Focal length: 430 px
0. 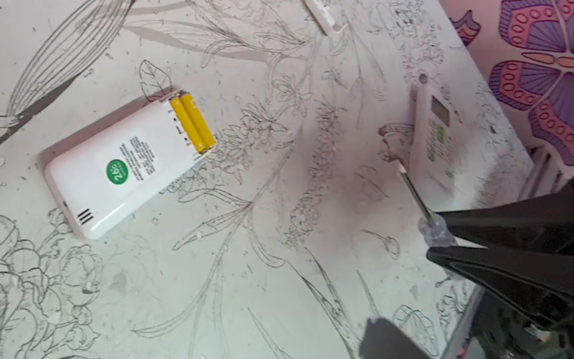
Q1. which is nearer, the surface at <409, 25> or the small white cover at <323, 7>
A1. The small white cover at <323, 7>

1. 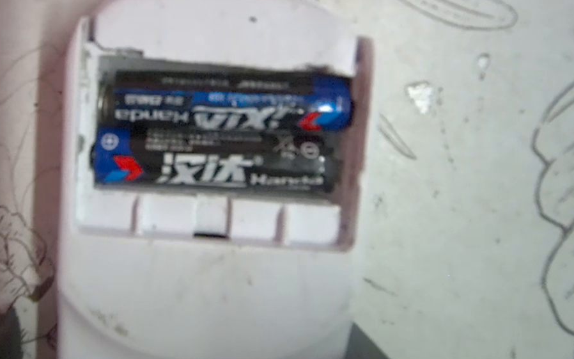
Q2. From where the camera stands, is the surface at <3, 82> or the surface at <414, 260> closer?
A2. The surface at <3, 82>

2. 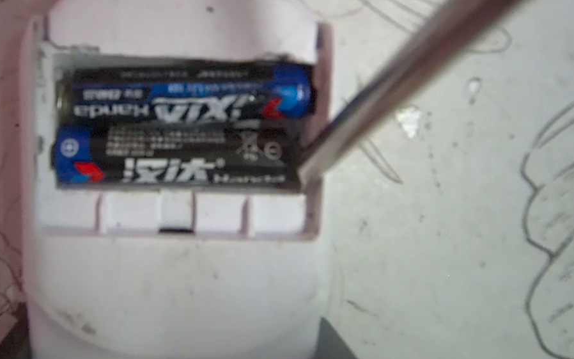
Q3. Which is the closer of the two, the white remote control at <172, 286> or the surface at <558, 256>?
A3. The white remote control at <172, 286>

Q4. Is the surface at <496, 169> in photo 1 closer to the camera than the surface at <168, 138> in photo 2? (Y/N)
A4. N

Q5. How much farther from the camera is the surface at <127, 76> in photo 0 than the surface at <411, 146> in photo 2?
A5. 20.5 centimeters

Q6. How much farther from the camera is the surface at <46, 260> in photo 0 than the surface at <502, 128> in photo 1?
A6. 13.4 centimeters

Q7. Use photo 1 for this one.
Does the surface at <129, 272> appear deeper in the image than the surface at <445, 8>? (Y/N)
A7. N

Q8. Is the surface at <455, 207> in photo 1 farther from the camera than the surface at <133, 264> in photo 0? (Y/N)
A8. N

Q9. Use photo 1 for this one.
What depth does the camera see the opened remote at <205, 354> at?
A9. 8.3 centimeters

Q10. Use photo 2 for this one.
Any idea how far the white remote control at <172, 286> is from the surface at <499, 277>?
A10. 7.5 centimeters

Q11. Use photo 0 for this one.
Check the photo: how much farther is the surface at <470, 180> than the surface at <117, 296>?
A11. 35.7 centimeters

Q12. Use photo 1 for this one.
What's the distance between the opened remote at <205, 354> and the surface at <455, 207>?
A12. 6.2 centimeters

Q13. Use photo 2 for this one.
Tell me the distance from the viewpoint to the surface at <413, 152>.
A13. 10.2 centimeters

